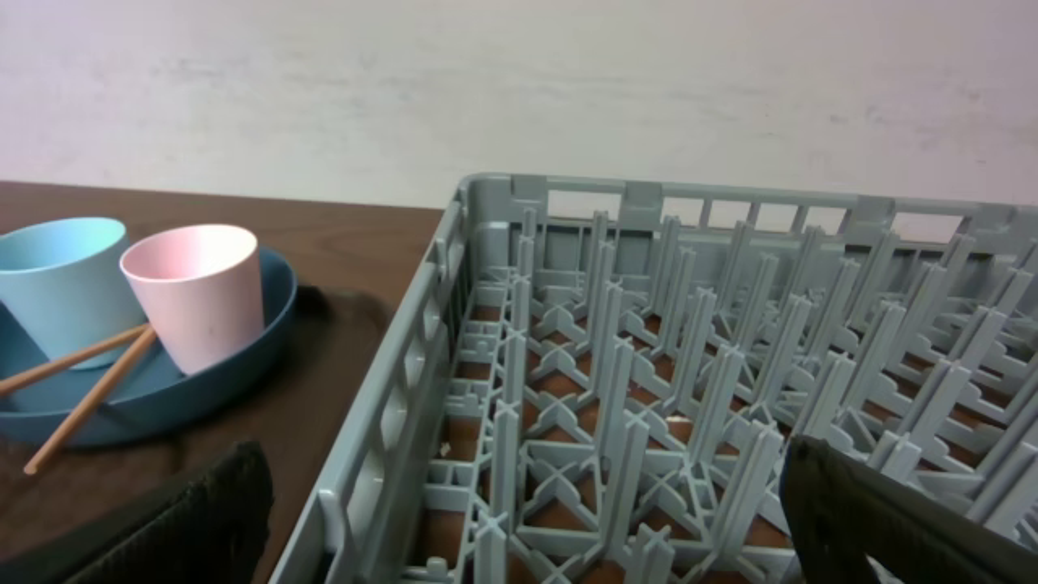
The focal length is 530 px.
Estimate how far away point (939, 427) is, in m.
0.299
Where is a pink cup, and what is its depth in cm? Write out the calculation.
Pixel: (218, 305)
Edge pixels: (149, 317), (258, 259)
Apparent size = √((258 - 149)² + (317 - 259)²) = 123 px
True size ≈ 6.9 cm
Depth = focal length × true size / apparent size = 530 × 6.9 / 123 = 29.7 cm
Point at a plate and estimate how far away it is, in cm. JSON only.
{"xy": [159, 398], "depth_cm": 27.8}
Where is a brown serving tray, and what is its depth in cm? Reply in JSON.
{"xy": [289, 414], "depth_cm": 32.7}
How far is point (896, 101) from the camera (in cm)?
50.1
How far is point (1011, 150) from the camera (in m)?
0.513
